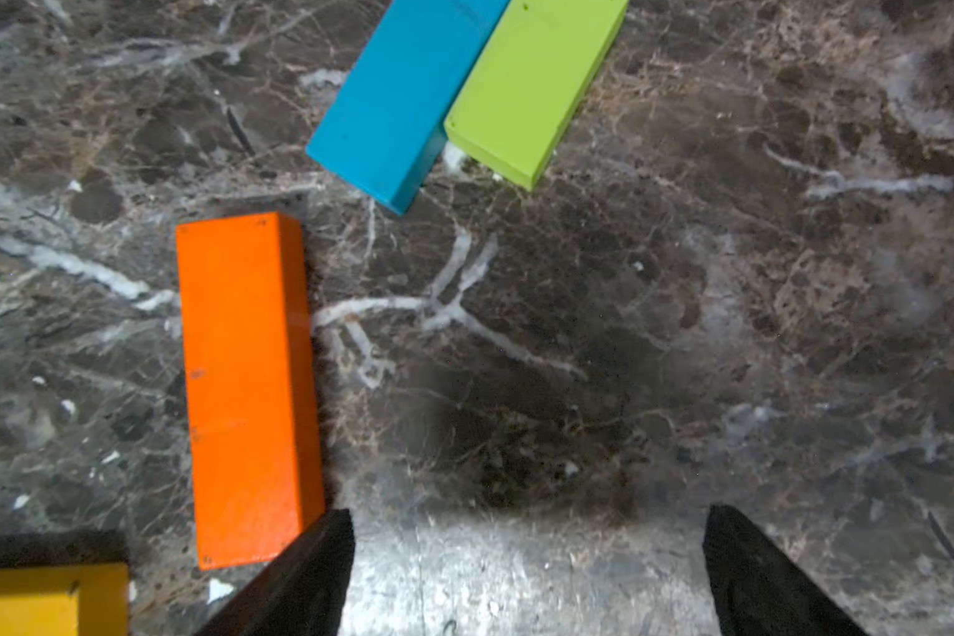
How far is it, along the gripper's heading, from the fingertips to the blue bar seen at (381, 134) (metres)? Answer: 0.064 metres
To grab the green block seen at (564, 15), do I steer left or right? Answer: right
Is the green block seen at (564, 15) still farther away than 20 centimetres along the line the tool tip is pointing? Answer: no
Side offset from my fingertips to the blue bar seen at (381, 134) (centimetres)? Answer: left by 4.2 centimetres
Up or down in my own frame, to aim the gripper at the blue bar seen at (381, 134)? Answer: up
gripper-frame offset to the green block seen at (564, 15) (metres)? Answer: right by 0.011 metres, up by 0.099 metres, forward by 0.083 metres
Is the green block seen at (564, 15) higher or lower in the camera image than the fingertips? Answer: higher
